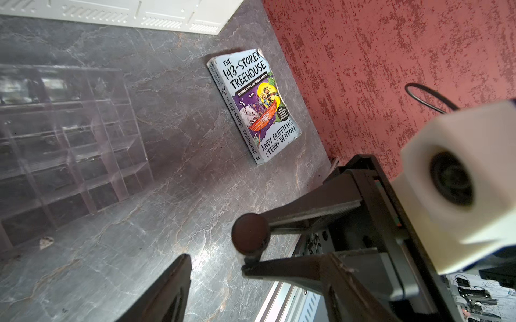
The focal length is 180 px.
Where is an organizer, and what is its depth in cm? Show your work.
Location: (74, 163)
Opposite edges: (76, 67), (76, 218)
Span in the image = 218 − 67 = 151 px
Actual span ≈ 14.5 cm
Distance from the camera = focal length × actual span / span in the image = 180 × 14.5 / 151 = 17.3 cm
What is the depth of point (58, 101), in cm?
17.4
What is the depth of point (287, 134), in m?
0.39
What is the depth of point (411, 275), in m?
0.10
